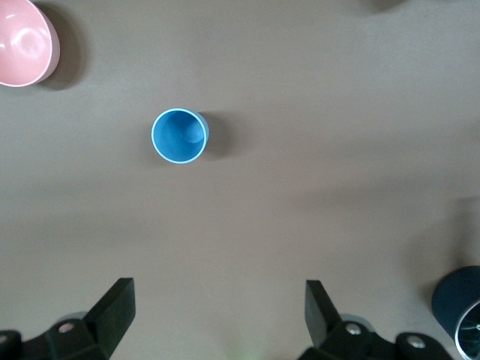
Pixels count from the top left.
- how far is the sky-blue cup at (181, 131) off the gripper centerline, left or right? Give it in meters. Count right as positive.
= -0.093
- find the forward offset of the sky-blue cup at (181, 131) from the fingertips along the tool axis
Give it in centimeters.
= 36.2
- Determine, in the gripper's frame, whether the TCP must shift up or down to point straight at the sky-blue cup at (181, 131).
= up
